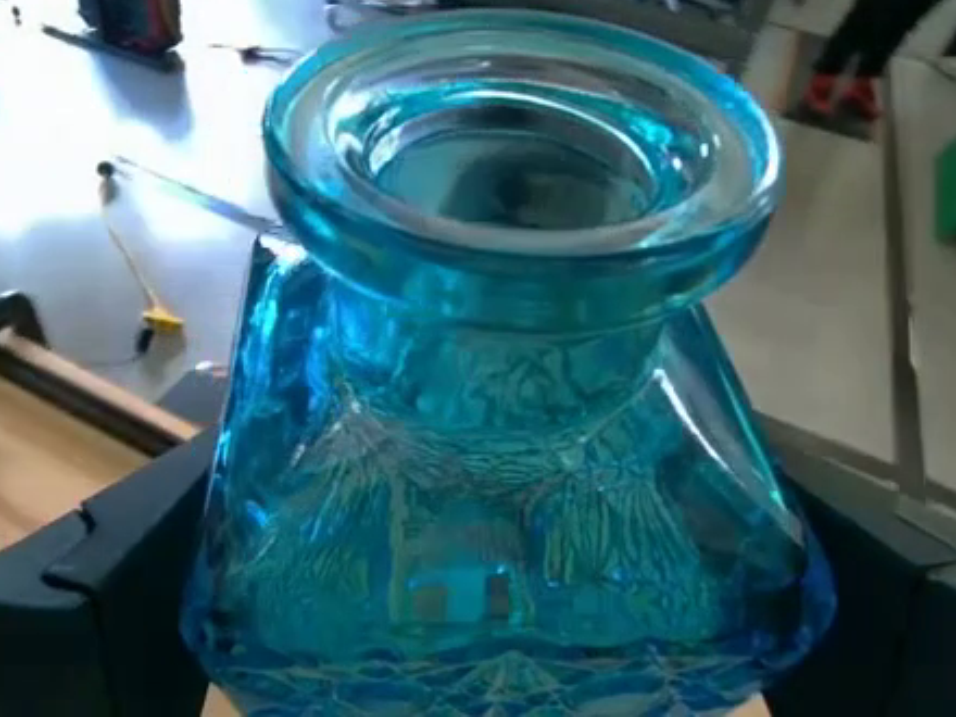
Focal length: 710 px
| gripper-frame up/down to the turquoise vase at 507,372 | up 3 cm |
